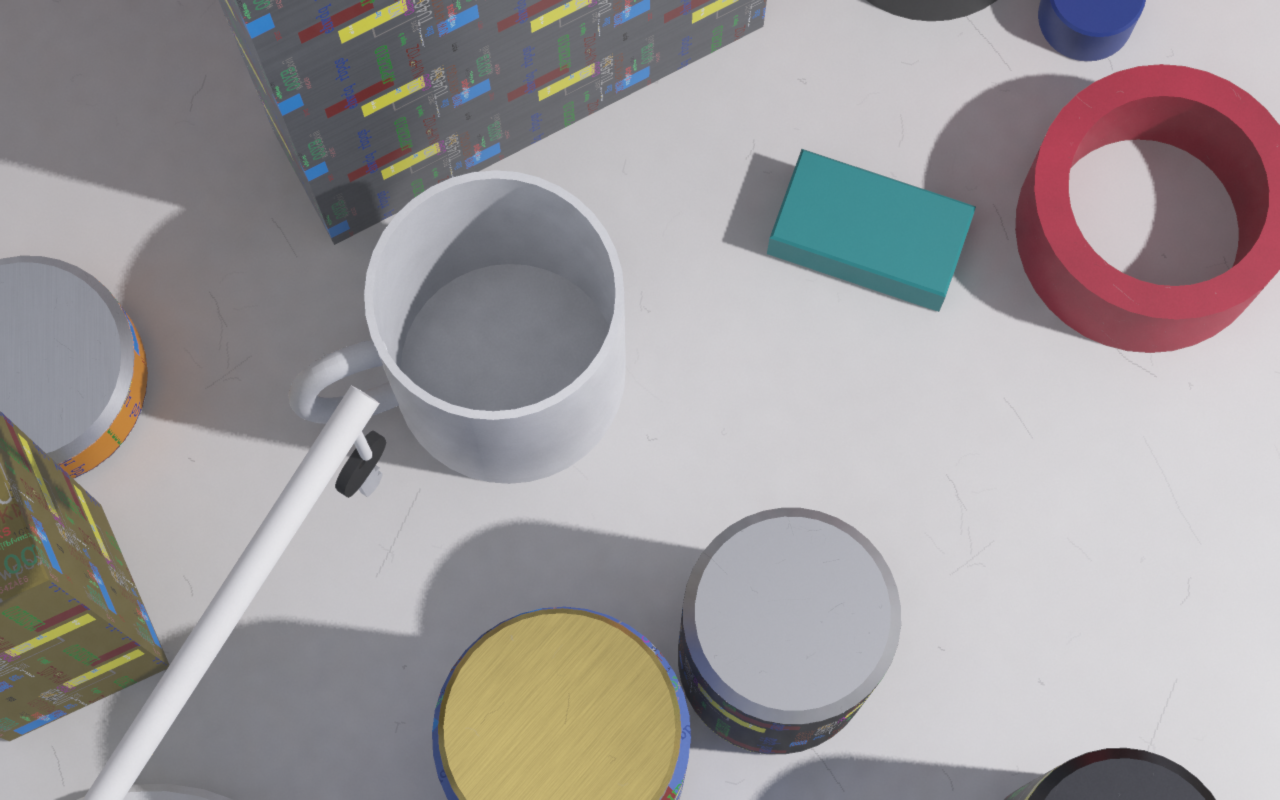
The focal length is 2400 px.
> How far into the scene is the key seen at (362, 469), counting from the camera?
70.2 cm
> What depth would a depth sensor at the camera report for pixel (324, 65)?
79.5 cm
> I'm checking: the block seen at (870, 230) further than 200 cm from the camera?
No
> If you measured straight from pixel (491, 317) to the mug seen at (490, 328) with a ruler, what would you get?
0.4 cm
